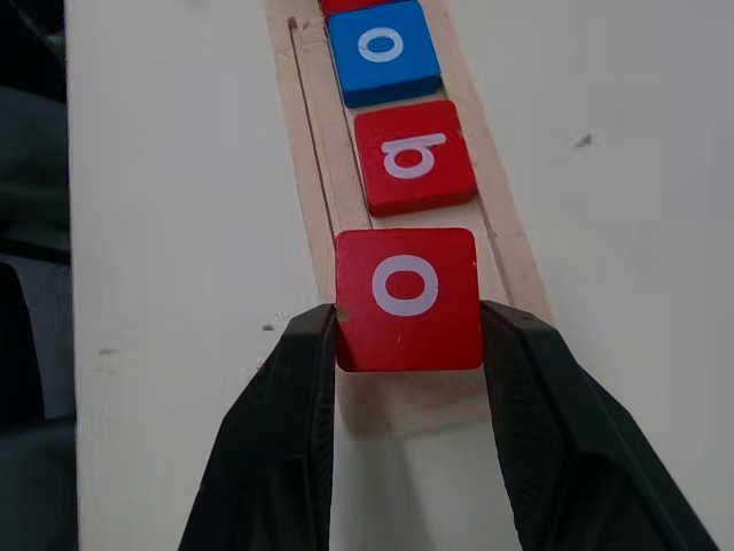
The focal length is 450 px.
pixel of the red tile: (410,299)
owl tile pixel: not found
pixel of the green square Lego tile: not in view
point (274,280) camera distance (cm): 14.7
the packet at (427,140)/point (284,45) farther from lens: not in frame
